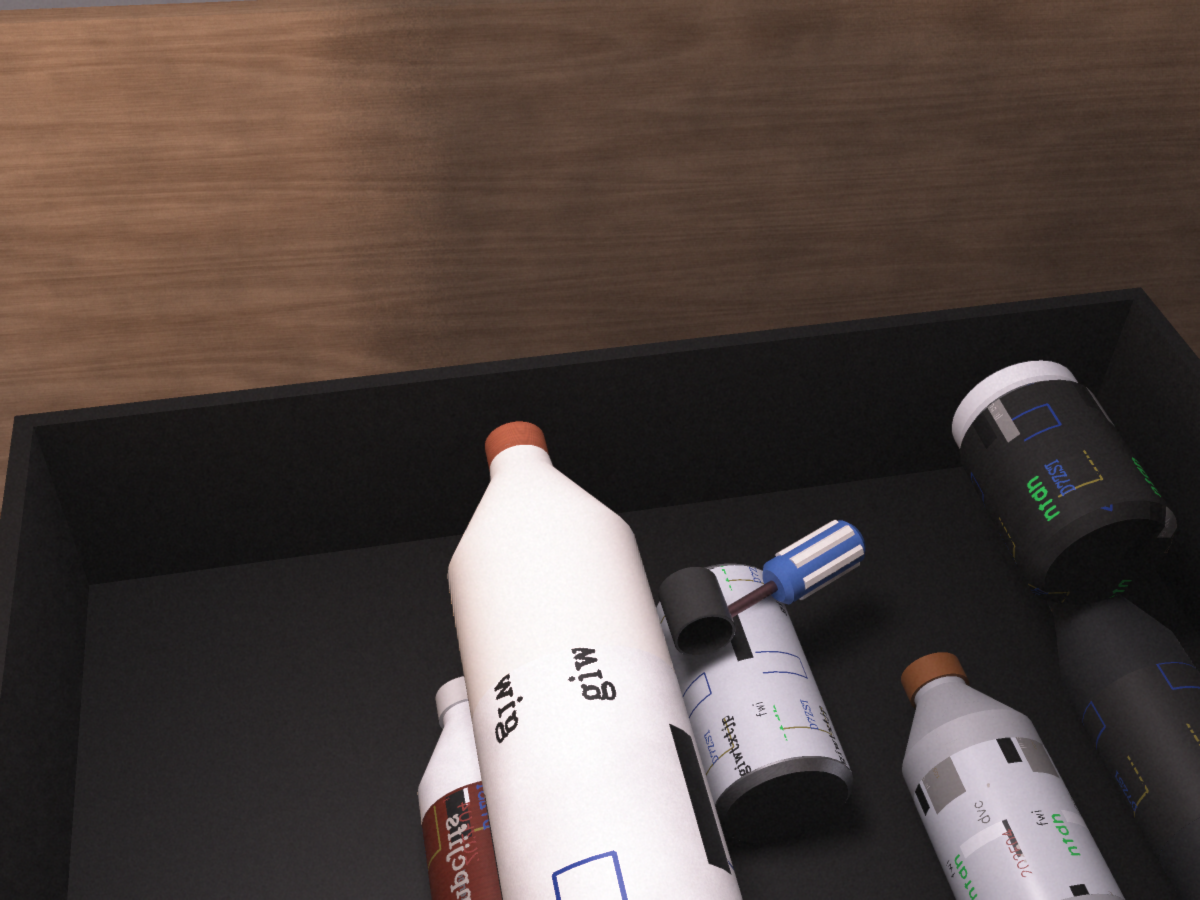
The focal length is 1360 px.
(1) Which is the closer of the two, the point at (x=650, y=328) or the can at (x=761, y=722)?
Solution: The can at (x=761, y=722)
(2) What's the depth to the cap at (x=692, y=604)?
Solution: 61.3 centimetres
(3) Order the point at (x=1041, y=313) and the bottle at (x=576, y=697) by distance to the camera: which is closest?
Solution: The bottle at (x=576, y=697)
(4) Relative to the camera, is the point at (x=174, y=604) nearer than the point at (x=528, y=298)?
Solution: Yes
